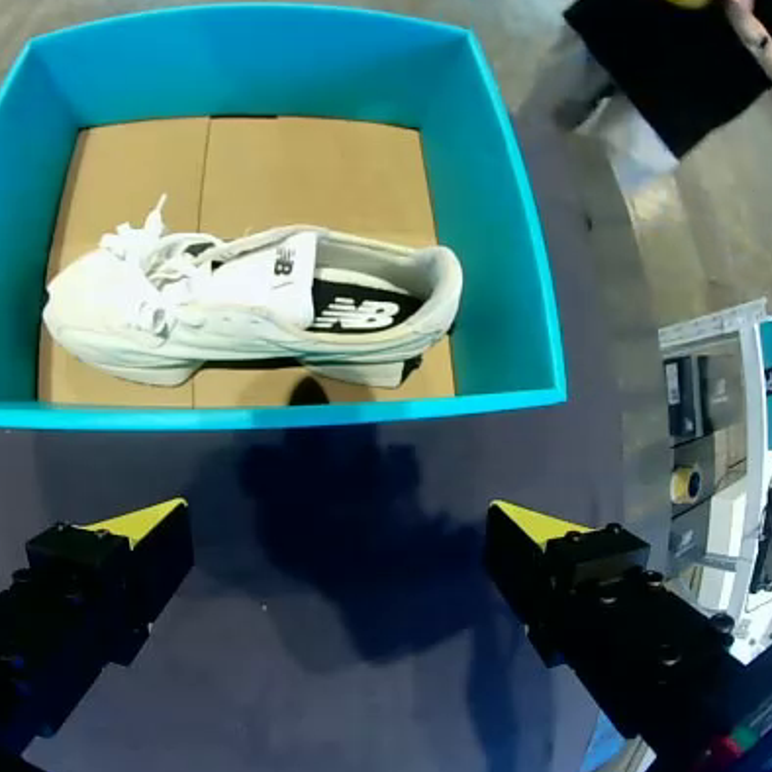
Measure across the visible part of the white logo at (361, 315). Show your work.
Actual size ≈ 4.5 cm
Opposite edges: (325, 313), (393, 317)
Size in pixels = √((393 − 325)² + (317 − 313)²) = 68 px
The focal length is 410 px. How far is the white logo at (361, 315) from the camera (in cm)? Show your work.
Distance = focal length × actual size / size in pixels = 410 × 4.5 / 68 = 27.1 cm
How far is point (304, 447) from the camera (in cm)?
31.3
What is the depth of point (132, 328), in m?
0.225
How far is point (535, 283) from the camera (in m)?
0.222
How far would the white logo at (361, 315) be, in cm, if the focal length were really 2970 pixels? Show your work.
Distance = focal length × actual size / size in pixels = 2970 × 4.5 / 68 = 196.5 cm
